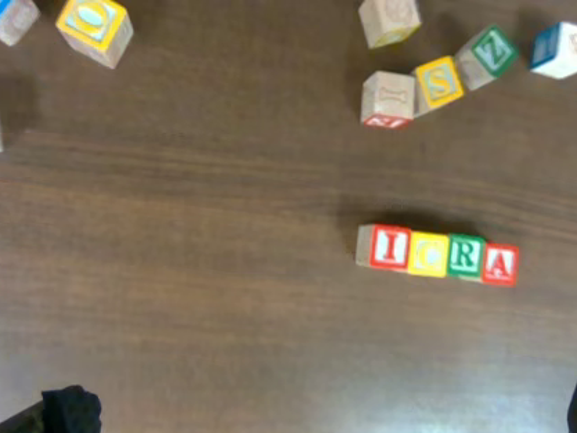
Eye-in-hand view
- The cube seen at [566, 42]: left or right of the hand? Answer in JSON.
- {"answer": "right"}
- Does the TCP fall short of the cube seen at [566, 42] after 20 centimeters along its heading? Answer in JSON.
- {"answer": true}
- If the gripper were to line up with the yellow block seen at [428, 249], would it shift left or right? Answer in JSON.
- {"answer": "right"}
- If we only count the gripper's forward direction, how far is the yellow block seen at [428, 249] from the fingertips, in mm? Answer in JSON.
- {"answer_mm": 223}
